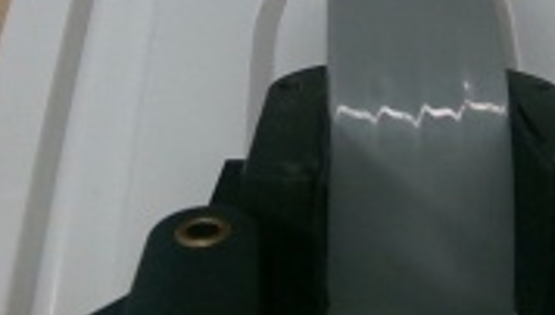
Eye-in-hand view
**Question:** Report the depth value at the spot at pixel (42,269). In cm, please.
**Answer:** 13.2

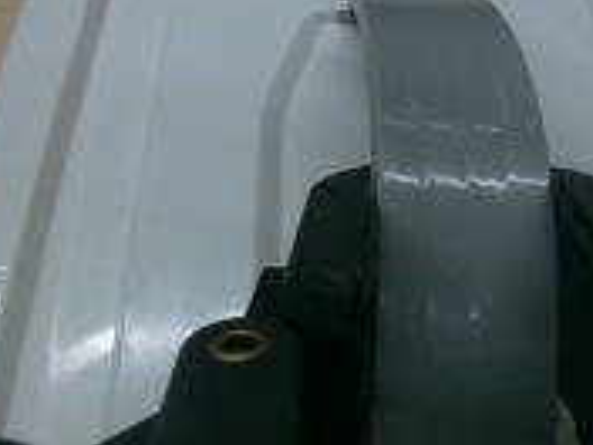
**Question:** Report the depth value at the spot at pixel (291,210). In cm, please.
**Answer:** 16.4

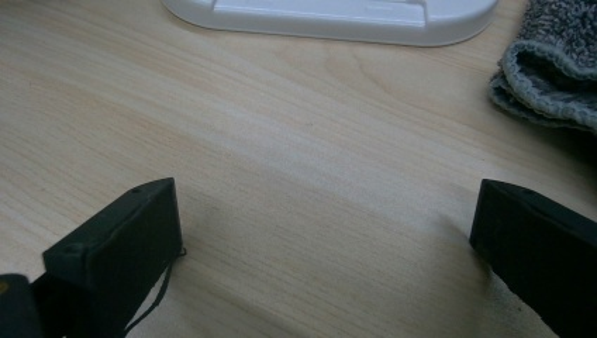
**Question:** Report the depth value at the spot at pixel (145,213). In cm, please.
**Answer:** 6.7

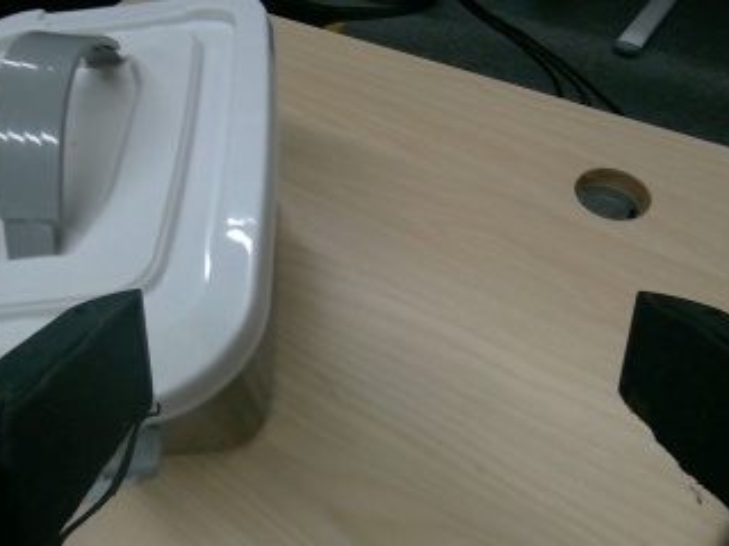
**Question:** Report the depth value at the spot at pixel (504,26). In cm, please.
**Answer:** 158.5

